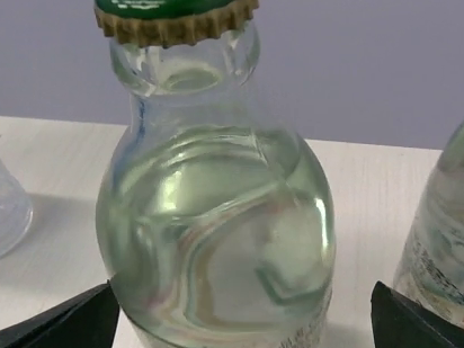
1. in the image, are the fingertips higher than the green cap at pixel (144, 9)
no
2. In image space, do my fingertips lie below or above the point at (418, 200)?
below
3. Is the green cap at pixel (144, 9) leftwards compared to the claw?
yes
